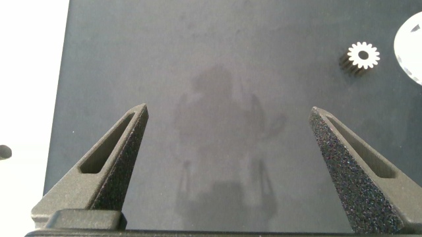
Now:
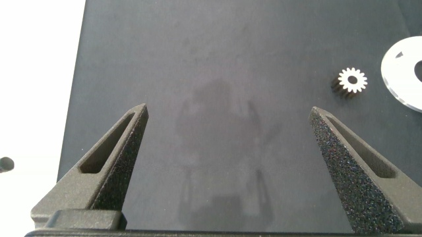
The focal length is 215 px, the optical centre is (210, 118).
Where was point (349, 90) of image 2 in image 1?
[359, 66]
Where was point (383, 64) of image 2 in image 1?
[396, 39]
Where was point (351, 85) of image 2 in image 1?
[362, 61]
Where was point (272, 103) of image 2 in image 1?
[276, 82]
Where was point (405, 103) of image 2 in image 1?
[418, 81]
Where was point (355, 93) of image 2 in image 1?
[366, 69]
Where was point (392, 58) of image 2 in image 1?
[407, 32]
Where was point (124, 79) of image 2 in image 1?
[117, 57]
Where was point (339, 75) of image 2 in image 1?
[349, 50]
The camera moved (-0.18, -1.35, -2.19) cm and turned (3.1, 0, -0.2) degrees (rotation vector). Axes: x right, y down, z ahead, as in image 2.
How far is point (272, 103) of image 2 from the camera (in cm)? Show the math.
In image 1: (276, 82)
Lens distortion: small
With the camera's turn undone = (276, 82) rotated by (-3.1, 0, 0.2) degrees = (276, 94)
Shift in y = 94 − 103 = -9 px, too small to triangulate
Depth ≈ 35.1 cm
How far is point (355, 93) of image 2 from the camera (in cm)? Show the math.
In image 1: (366, 69)
Lens distortion: small
With the camera's turn undone = (366, 69) rotated by (-3.1, 0, 0.2) degrees = (364, 82)
Shift in y = 82 − 93 = -11 px
Pixels from centre = 82 − 118 = -36 px
Depth = (focal length × move down − pixels from centre × move ahead) / shift = (215 × (-1.35) − (-36) × (-2.19)) / (-11) = (-290.25 − 78.84) / (-11) = -369.09 / (-11) = 33.6 cm
